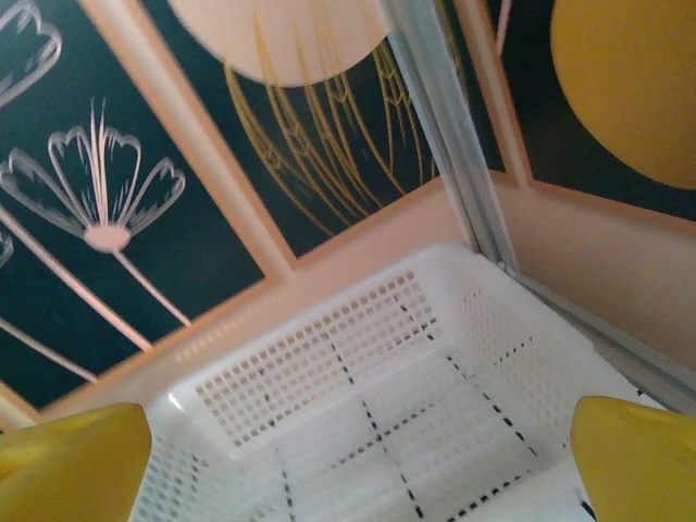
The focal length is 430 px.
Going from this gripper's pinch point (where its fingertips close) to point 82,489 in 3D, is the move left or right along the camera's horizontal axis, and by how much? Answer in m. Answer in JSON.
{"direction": "left", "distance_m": 0.048}

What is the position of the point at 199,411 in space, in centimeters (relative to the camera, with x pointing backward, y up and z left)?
(-43.1, -14.7, 14.9)

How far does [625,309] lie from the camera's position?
0.395 m

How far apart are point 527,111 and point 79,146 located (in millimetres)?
427

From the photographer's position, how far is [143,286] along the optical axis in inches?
18.96

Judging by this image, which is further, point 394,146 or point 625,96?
point 394,146

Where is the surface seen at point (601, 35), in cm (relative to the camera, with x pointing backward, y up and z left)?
(-28.2, 15.2, -16.8)

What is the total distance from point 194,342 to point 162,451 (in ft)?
0.529

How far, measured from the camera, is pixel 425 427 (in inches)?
15.04

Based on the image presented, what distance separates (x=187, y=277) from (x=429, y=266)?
274 millimetres

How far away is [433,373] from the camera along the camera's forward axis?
0.426m

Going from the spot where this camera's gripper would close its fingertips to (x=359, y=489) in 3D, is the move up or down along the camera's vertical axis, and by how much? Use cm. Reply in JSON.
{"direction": "down", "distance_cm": 15.5}

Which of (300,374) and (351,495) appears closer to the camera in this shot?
(351,495)

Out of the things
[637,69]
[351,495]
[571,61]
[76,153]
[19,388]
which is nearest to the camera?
[637,69]

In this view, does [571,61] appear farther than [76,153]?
No

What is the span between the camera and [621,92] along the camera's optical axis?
29.2cm

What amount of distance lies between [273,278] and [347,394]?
0.548ft

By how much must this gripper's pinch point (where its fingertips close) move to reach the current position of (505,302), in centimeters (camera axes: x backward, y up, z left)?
(-23.1, 0.6, -11.7)

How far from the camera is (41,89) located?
1.278 ft

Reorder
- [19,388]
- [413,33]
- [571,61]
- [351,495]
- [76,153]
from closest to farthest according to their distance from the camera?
[571,61], [351,495], [76,153], [413,33], [19,388]

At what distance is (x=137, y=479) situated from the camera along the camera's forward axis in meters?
0.090

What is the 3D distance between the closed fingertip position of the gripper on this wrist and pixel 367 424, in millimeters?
340

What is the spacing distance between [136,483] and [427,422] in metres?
0.331

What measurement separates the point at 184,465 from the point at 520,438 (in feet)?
0.968

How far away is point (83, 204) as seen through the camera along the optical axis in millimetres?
434

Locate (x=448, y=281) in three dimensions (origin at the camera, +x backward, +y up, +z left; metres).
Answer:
(-0.417, -0.015, -0.098)

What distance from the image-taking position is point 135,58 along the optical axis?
402 mm
